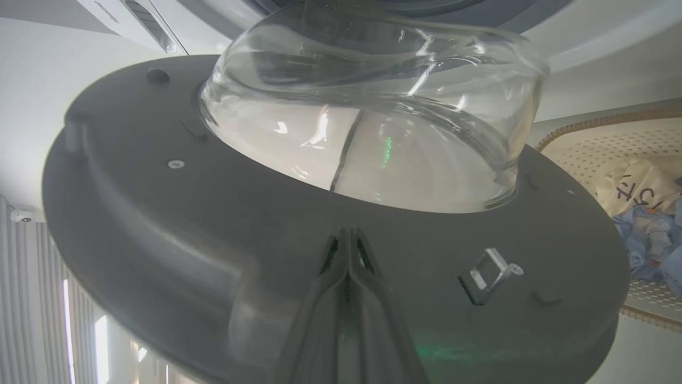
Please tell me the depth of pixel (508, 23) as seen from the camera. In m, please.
0.286
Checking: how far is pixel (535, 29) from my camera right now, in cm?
28.8
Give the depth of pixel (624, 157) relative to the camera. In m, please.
0.351
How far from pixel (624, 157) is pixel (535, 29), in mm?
230
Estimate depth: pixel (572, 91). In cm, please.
37.7
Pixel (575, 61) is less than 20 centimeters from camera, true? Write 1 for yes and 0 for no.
0
